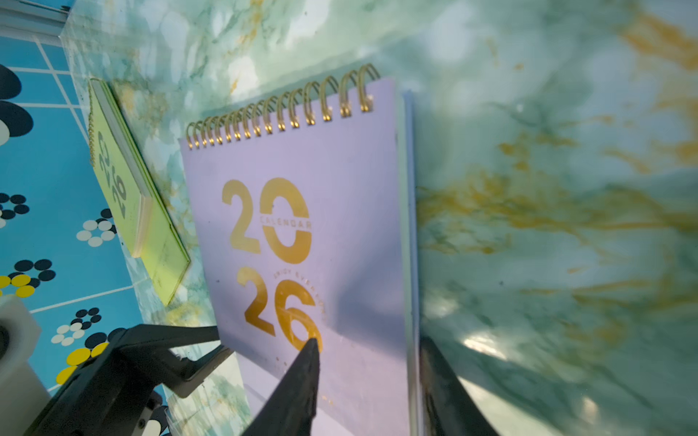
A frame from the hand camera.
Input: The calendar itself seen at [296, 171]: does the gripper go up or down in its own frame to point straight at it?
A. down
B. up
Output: B.
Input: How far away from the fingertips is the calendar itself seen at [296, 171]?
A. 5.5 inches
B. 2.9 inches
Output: B.
